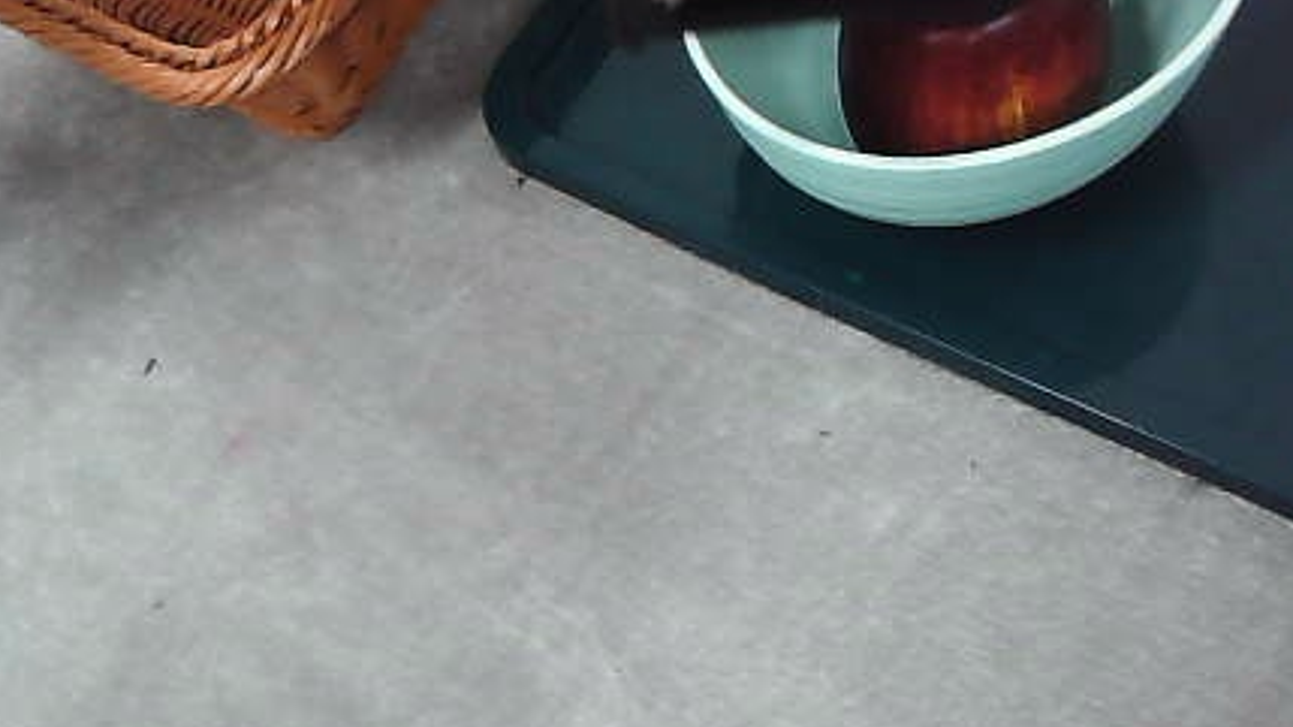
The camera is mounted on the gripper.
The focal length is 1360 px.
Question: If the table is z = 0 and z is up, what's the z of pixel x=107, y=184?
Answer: Approx. 0.0 centimeters.

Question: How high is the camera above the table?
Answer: Approx. 30.1 centimeters.

